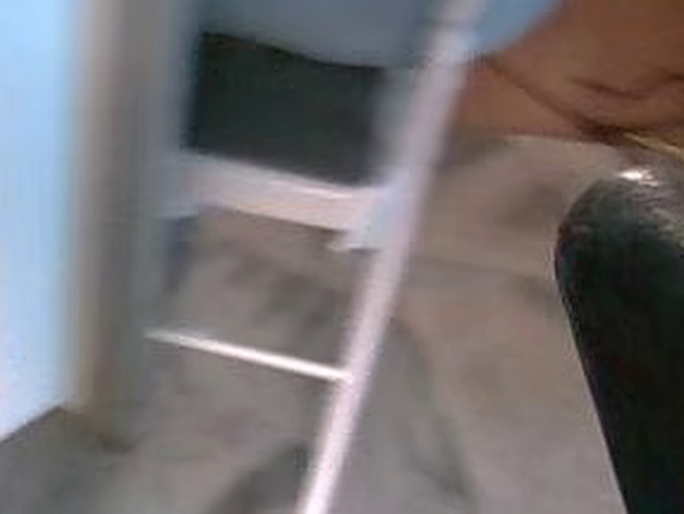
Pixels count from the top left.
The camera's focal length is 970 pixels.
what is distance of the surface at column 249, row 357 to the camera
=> 87.6 centimetres
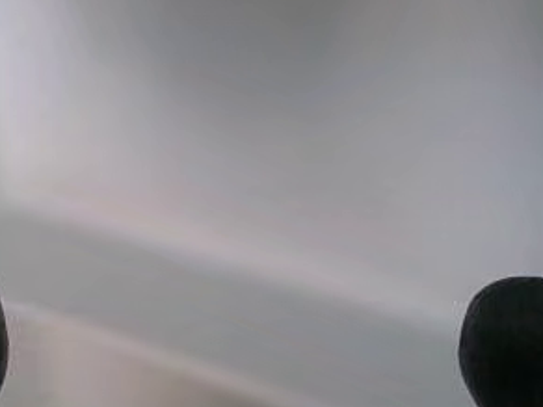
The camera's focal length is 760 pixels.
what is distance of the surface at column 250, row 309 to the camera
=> 30.8 centimetres
